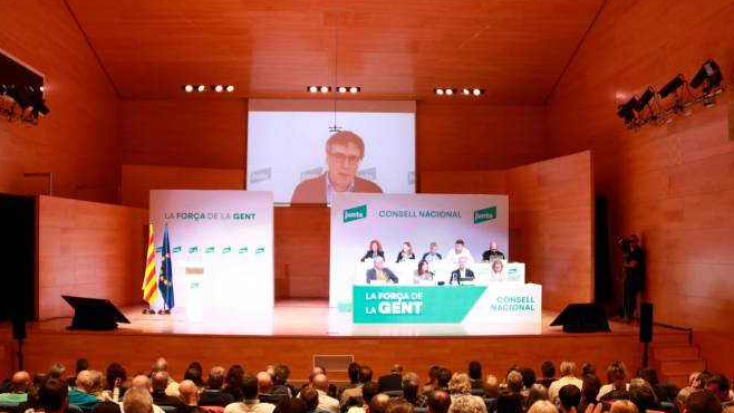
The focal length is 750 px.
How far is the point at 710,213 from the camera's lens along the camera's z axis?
31.7 ft

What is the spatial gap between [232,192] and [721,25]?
7.84m

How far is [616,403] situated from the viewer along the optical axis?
118 inches

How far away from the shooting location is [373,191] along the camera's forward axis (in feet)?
50.3

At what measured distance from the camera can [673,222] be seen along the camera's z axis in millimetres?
10616

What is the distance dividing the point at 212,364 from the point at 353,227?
477 cm

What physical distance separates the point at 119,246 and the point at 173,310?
169 cm

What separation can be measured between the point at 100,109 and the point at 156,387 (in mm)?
10665

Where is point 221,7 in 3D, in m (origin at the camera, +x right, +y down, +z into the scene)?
(-2.51, -3.43, 12.88)

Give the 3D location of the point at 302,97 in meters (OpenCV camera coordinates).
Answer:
(-1.34, -2.26, 15.59)

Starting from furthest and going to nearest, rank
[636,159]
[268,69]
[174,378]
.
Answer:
1. [268,69]
2. [636,159]
3. [174,378]

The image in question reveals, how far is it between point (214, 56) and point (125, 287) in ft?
15.3

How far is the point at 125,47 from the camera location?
1394 cm

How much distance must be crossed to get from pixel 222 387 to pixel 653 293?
301 inches

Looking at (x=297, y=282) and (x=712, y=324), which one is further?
(x=297, y=282)

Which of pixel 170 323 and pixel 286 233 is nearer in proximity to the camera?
pixel 170 323

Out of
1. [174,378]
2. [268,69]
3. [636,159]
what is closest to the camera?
[174,378]

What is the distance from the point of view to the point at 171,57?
46.7 ft

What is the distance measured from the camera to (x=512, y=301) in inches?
404

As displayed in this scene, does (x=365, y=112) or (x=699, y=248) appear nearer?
(x=699, y=248)

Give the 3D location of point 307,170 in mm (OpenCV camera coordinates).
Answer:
(-1222, -741, 15297)

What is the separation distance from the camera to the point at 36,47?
38.7ft

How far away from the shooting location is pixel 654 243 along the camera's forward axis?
11.2 metres
